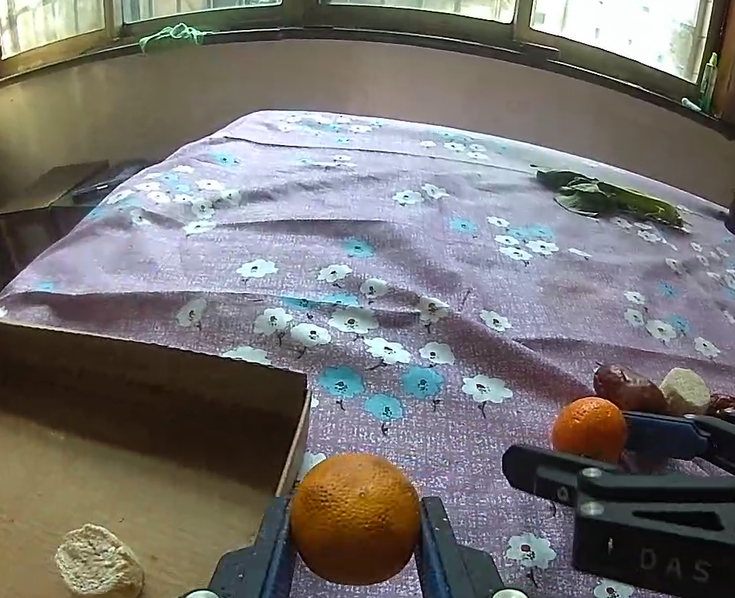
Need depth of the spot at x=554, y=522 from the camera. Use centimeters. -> Approximately 17.6cm
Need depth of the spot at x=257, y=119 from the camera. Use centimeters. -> Approximately 63.5cm
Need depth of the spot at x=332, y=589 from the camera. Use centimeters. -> Approximately 15.0cm
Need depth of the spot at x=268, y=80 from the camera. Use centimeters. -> Approximately 122.8cm
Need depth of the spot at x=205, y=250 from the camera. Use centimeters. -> Approximately 34.3cm
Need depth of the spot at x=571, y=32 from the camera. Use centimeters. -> Approximately 120.4cm
